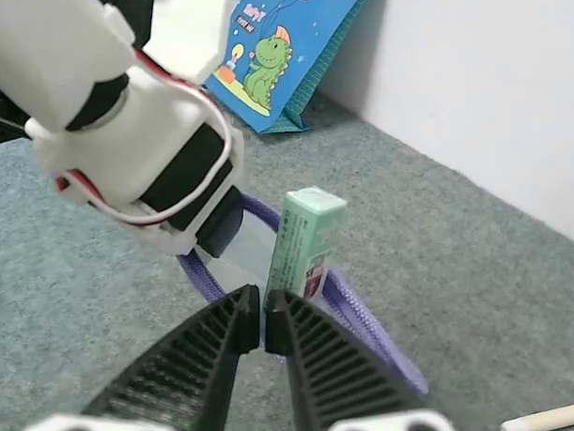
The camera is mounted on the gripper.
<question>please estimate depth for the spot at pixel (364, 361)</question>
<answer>3.7 in</answer>
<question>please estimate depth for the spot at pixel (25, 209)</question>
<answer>18.1 in</answer>
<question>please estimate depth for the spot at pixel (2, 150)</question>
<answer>21.2 in</answer>
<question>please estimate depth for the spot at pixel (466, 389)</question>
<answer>12.7 in</answer>
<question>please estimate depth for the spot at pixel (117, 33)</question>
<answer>4.5 in</answer>
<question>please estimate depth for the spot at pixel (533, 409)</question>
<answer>12.3 in</answer>
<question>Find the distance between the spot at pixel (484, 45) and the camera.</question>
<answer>18.0 in</answer>
